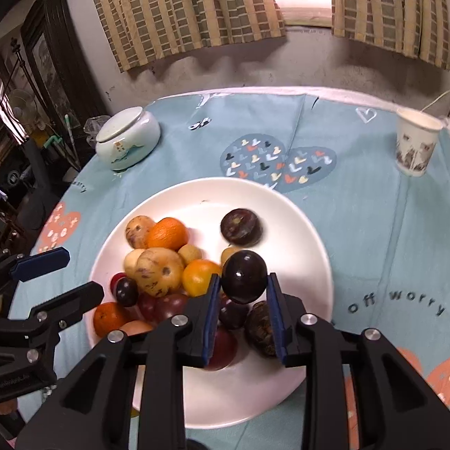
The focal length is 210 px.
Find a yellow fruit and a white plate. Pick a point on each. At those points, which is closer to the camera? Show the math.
Yellow fruit: pixel (195, 278), depth ≈ 17.0 cm
White plate: pixel (224, 397), depth ≈ 13.4 cm
Comparison: 13.4 < 17.0
Closer: white plate
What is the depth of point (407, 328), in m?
0.14
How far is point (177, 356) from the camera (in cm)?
6.1
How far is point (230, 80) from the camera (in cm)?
84.0
